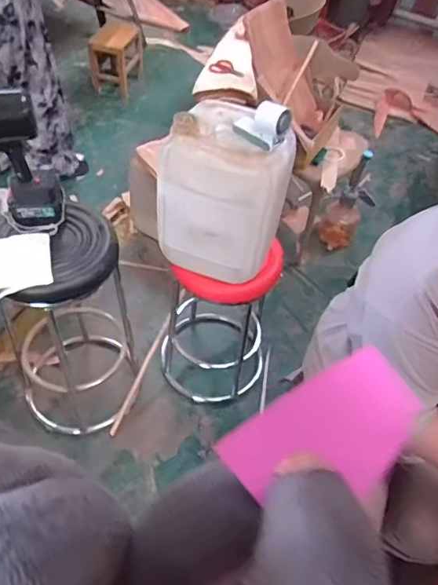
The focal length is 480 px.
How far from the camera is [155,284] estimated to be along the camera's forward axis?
235.3 cm

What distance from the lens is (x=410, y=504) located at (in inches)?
41.47

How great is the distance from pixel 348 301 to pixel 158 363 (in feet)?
3.370

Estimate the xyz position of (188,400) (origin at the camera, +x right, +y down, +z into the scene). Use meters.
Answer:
(-0.116, 0.415, 1.869)

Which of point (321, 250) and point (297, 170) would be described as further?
point (321, 250)

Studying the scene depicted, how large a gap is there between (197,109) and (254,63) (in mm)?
976

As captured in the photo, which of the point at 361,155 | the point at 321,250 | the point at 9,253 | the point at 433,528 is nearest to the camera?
the point at 433,528

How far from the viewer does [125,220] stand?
2.632 m

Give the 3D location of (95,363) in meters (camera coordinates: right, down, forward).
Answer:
(-0.503, 0.291, 1.988)

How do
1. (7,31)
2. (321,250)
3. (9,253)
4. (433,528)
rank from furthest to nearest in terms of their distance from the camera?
1. (321,250)
2. (7,31)
3. (9,253)
4. (433,528)

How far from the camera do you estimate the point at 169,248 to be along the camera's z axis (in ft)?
4.429

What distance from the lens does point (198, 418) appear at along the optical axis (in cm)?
183.7

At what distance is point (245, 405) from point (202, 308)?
517mm

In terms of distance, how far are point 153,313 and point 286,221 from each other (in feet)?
3.646

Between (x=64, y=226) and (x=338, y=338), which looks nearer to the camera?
(x=338, y=338)

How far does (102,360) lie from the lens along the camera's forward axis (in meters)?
1.986

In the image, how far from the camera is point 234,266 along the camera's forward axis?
1337 millimetres

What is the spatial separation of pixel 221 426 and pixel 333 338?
830 mm

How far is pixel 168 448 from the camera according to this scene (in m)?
1.777

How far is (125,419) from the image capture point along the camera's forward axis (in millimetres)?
1774

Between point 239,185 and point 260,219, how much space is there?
0.128 metres

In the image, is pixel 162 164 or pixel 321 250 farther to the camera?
pixel 321 250

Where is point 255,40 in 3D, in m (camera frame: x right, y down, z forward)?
(0.154, -1.057, 2.028)
